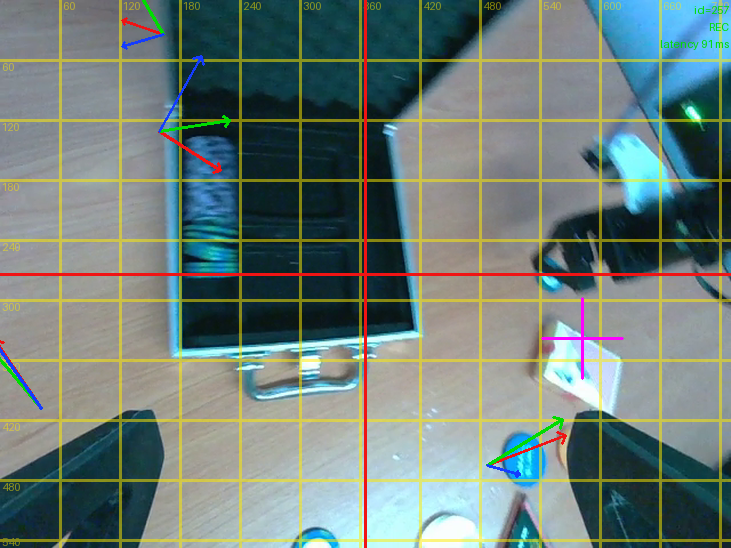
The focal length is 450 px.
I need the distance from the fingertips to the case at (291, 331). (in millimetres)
approx. 271 mm
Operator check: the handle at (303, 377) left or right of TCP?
left
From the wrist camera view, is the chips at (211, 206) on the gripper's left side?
yes
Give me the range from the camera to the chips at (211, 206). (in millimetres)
approx. 351 mm
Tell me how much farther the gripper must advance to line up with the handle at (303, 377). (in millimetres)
approx. 228 mm
